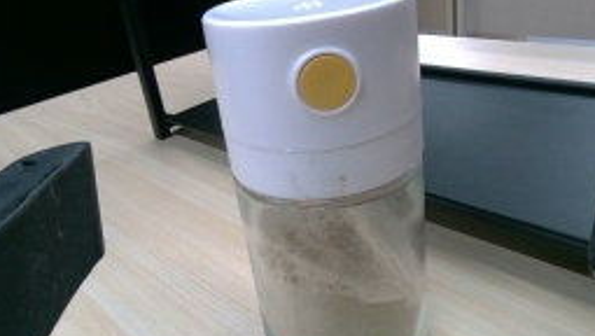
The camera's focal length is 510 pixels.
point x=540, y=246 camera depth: 24.6 cm
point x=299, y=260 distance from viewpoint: 15.8 cm
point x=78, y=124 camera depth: 48.8 cm
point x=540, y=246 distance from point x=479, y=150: 9.1 cm
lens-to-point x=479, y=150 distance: 32.3 cm
